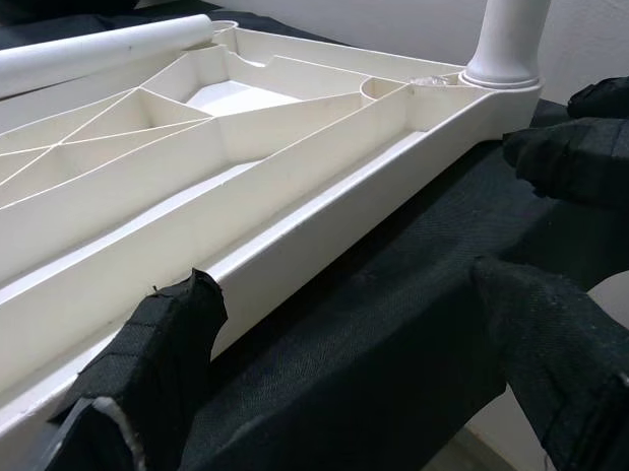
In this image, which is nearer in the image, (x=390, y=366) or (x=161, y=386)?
(x=161, y=386)

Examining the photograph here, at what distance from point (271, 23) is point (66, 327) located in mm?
551

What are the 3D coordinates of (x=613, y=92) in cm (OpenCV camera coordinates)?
(14.5, -7.0, 19.6)

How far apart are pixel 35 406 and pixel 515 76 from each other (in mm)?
270

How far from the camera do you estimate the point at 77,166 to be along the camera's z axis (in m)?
0.23

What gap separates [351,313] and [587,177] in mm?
95

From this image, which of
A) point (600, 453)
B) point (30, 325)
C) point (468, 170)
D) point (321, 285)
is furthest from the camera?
point (468, 170)

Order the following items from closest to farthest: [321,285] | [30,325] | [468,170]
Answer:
[30,325] → [321,285] → [468,170]

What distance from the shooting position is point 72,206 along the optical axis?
0.631 ft

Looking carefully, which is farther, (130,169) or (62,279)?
(130,169)

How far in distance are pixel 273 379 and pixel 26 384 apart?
0.263ft

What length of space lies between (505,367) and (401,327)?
6.8 cm

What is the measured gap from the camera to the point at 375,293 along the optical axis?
0.546 ft

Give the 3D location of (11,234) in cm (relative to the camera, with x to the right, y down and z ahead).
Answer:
(-13.1, 0.0, 17.7)

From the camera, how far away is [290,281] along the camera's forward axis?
0.16 metres

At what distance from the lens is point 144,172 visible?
8.38 inches

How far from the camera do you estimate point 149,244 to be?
0.517 feet

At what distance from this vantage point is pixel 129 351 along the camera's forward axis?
2.62 inches

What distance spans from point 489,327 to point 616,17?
0.37 meters

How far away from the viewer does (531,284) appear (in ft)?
0.26

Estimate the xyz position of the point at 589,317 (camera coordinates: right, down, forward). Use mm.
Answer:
(46, 14, 67)

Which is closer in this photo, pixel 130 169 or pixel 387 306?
pixel 387 306

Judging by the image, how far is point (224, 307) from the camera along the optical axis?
10.7 centimetres
